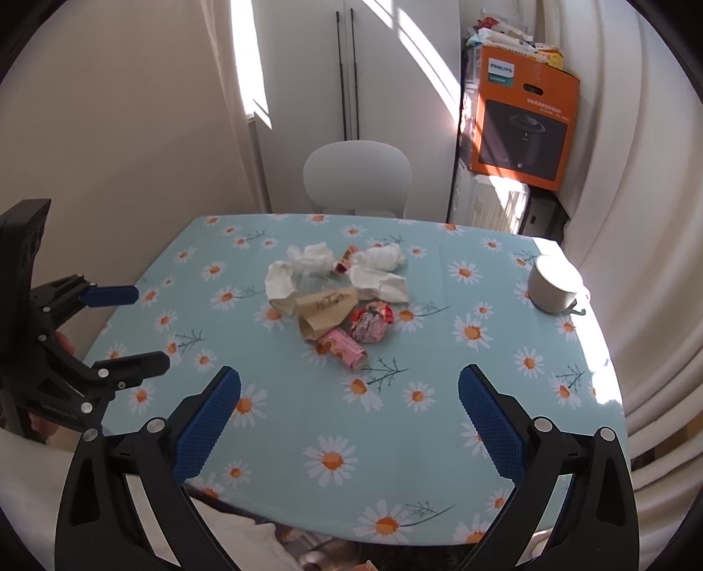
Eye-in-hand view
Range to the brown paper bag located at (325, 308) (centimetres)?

36.3

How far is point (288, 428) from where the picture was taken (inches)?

11.3

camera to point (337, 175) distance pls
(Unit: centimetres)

92.8

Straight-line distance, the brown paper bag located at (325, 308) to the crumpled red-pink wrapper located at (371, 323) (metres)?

0.066

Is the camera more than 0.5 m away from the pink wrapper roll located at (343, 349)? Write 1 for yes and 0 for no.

0

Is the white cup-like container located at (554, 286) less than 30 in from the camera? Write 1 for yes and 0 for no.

1

